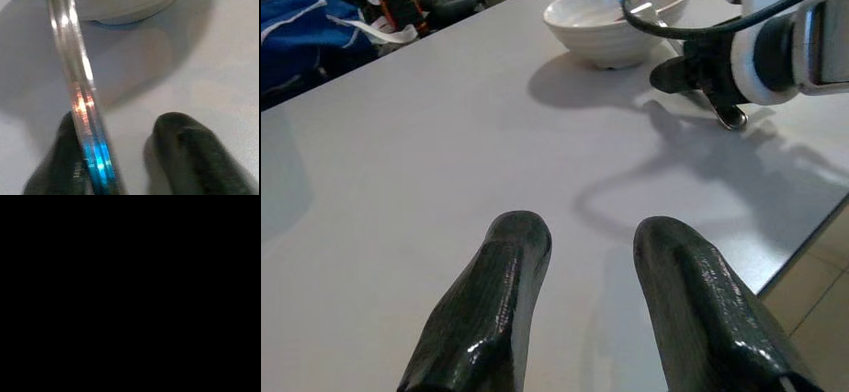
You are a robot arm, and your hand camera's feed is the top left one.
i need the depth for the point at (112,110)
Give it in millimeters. 117 millimeters
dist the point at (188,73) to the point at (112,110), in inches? 1.5 inches
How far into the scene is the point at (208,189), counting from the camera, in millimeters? 64 millimeters
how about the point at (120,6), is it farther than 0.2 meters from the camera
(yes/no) No
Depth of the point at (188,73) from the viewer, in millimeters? 120 millimeters
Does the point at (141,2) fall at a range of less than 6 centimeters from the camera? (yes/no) No
